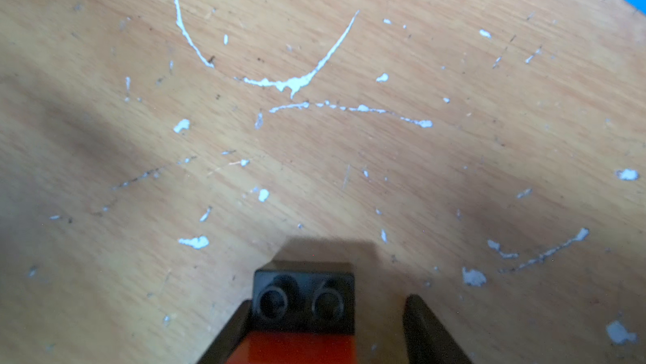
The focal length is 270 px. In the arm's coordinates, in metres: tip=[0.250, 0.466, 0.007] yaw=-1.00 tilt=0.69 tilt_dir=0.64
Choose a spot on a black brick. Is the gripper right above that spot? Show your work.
Black brick: pixel (305, 302)
Spot straight below the gripper: (323, 313)
Gap right in the picture: about -0.005 m
Gap up in the picture: about 0.007 m
Picture right, in the arm's axes = (cos(yaw), sin(yaw)) = (cos(-1.00), sin(-1.00)) = (0.540, -0.841)
Picture up, in the arm's axes = (-sin(yaw), cos(yaw)) = (0.841, 0.540)
Move = gap right * picture right + gap up * picture up = -0.005 * (0.540, -0.841) + 0.007 * (0.841, 0.540) = (0.003, 0.008) m
Target = tip + move = (0.250, 0.466) + (0.003, 0.008) = (0.253, 0.474) m
Length of the move = sqrt(0.003^2 + 0.008^2) = 0.009 m
Lined up (within 0.02 m)? 0.009 < 0.02, so yes
